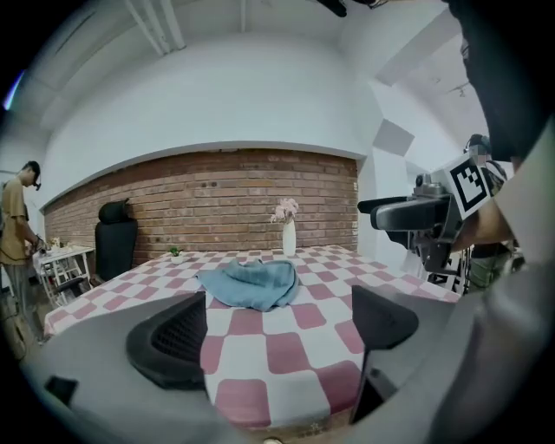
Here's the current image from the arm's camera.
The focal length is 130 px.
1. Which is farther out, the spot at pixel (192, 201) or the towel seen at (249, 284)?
the spot at pixel (192, 201)
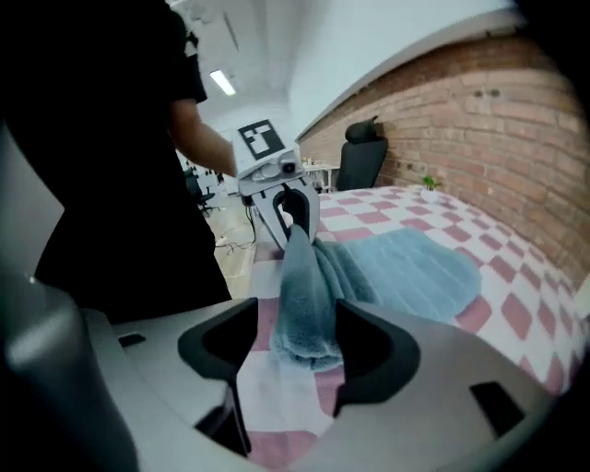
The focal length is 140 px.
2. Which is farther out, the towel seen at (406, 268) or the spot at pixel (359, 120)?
the spot at pixel (359, 120)
